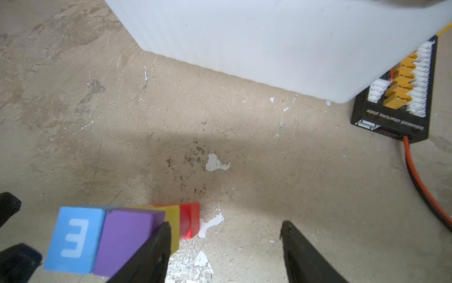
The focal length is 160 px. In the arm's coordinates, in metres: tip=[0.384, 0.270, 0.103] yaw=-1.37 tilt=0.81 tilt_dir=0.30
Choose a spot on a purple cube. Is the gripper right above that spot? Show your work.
Purple cube: pixel (127, 235)
Spot straight below the gripper: (232, 216)
Gap right in the image ≈ -0.050 m
Gap up in the image ≈ 0.000 m
Image right, in the arm's axes = (cos(yaw), sin(yaw)) = (cos(-1.37), sin(-1.37)) = (0.199, -0.980)
Image up, in the arm's axes = (-sin(yaw), cos(yaw)) = (0.980, 0.199)
Move = gap right · image right + gap up · image up = -0.050 · (0.199, -0.980) + 0.000 · (0.980, 0.199) = (-0.010, 0.049) m
Goal = tip + move = (0.384, 0.270) + (-0.010, 0.049) = (0.374, 0.319) m
Length of the move = √((-0.010)² + 0.049²) = 0.050 m
Lined up (within 0.02 m)? 0.050 ≥ 0.02, so no
